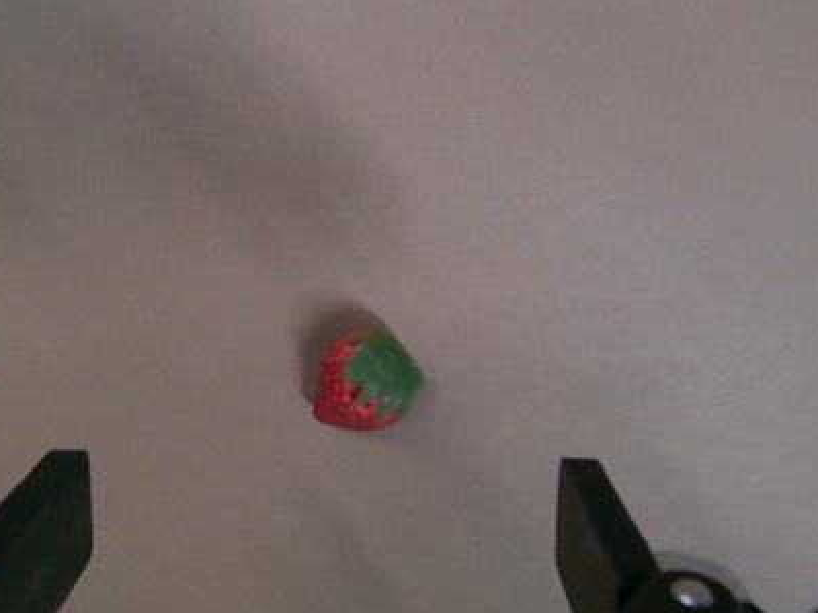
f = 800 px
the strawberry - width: 35 mm
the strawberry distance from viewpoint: 253 mm
